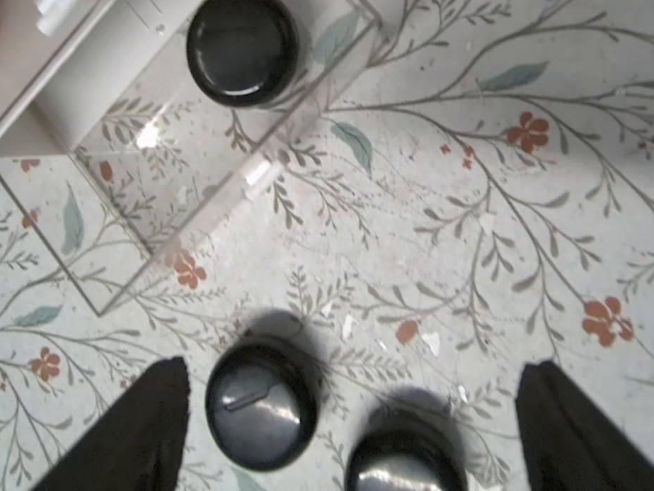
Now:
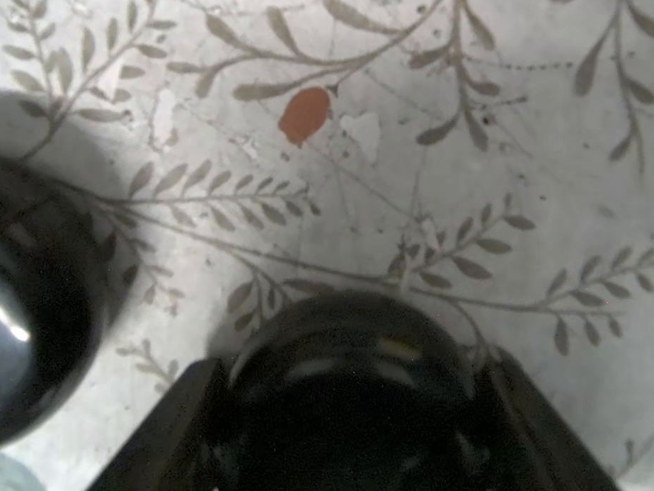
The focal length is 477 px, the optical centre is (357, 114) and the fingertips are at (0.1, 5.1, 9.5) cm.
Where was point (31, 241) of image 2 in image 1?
[301, 378]
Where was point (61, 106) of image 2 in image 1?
[305, 319]
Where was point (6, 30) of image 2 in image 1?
[288, 285]
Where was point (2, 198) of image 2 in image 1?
[291, 359]
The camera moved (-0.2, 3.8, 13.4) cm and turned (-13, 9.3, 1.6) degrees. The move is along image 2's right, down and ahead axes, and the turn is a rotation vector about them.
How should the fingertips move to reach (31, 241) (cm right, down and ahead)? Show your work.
In image 1: (301, 378)
Lens distortion: small
With the camera's turn undone = (301, 378) rotated by (13, -9.3, -1.6) degrees = (235, 258)
Parallax in x = 235 - 31 = 204 px
Pixels from centre = 235 - 357 = -122 px
Depth = (focal length * move right - pixels from centre * move ahead) / parallax = (477 * (-0.2) - (-122) * 13.4) / 204 = (-95.4 - (-1634.8)) / 204 = 1539.4 / 204 = 7.5 cm
Right of the camera = (x - centre x) * depth / focal length = (31 - 357) * 7.5 / 477 = -5.1 cm
Down from the camera = (y - centre y) * depth / focal length = (241 - 114) * 7.5 / 477 = 2.0 cm
From the fingertips = (right, down, depth) - fingertips = (-5.1, 2.0, 7.5) - (0.1, 5.1, 9.5) = (-5.2, -3.1, -2.0) cm
Between the fingers? no
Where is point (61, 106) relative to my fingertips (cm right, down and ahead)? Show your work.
In image 1: (305, 319)
Lens distortion: small
With the camera's turn undone = (305, 319) rotated by (13, -9.3, -1.6) degrees = (235, 206)
Parallax in x = 235 - 61 = 174 px
Pixels from centre = 235 - 357 = -122 px
Depth = (focal length * move right - pixels from centre * move ahead) / parallax = (477 * (-0.2) - (-122) * 13.4) / 174 = (-95.4 - (-1634.8)) / 174 = 1539.4 / 174 = 8.8 cm
Right of the camera = (x - centre x) * depth / focal length = (61 - 357) * 8.8 / 477 = -5.5 cm
Down from the camera = (y - centre y) * depth / focal length = (106 - 114) * 8.8 / 477 = -0.1 cm
From the fingertips = (right, down, depth) - fingertips = (-5.5, -0.1, 8.8) - (0.1, 5.1, 9.5) = (-5.6, -5.2, -0.7) cm
Between the fingers? no
